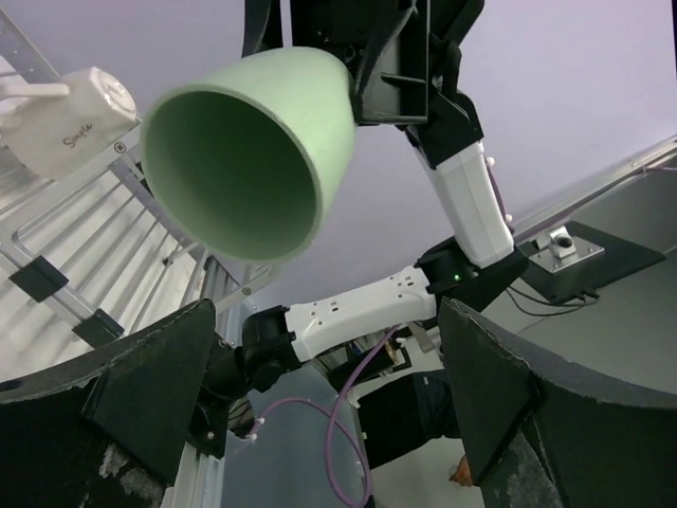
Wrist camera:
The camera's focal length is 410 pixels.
**Question:** How far from the tips of my gripper is the pale cup near column 65, row 111?
**Answer:** 40.4 centimeters, roughly.

